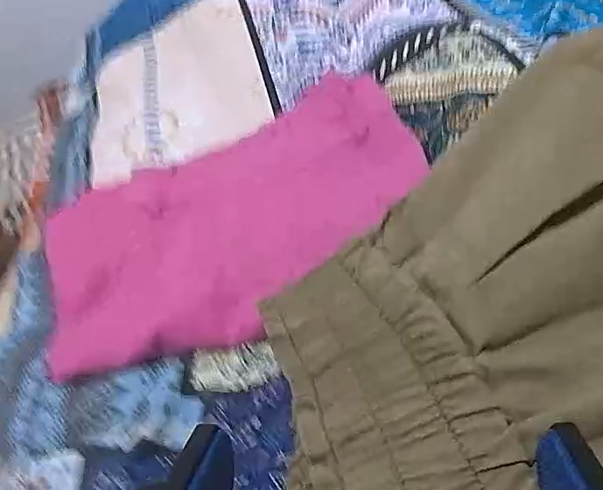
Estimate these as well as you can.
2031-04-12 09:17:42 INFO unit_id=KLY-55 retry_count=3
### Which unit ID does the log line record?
The log line records the unit ID KLY-55.

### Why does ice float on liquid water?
Ice floats because it is less dense than liquid water.

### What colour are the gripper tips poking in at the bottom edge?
The gripper tips are blue and black.

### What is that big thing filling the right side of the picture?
A garment with a gathered elastic waistband

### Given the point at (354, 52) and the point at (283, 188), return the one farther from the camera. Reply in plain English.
the point at (354, 52)

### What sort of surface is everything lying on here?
Everything is lying on a patterned, patchwork-style fabric cover.

